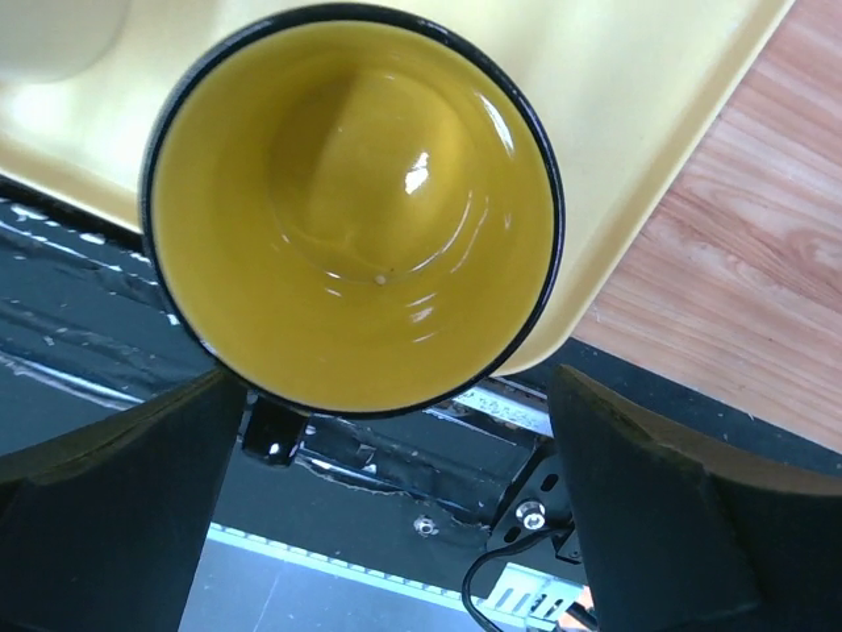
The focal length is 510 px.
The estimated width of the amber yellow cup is 9 cm.
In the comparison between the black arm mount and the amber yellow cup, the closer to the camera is the amber yellow cup.
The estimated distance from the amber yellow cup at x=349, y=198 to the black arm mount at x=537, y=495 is 17 cm.
